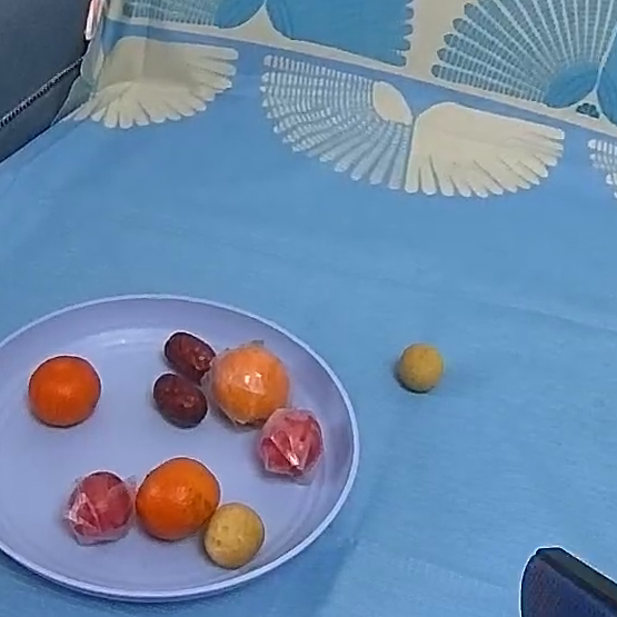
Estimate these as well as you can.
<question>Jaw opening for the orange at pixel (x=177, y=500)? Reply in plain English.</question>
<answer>Width-wise, the orange at pixel (x=177, y=500) comes in at 0.038 m.</answer>
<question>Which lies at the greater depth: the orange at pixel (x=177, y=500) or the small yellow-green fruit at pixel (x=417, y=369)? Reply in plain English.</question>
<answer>Looking at the orange at pixel (x=177, y=500) and the small yellow-green fruit at pixel (x=417, y=369), the one further back is the small yellow-green fruit.</answer>
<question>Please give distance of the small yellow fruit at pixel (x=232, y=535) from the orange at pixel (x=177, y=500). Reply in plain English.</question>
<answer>Straight-line distance, the small yellow fruit at pixel (x=232, y=535) to the orange at pixel (x=177, y=500): 0.028 m.</answer>
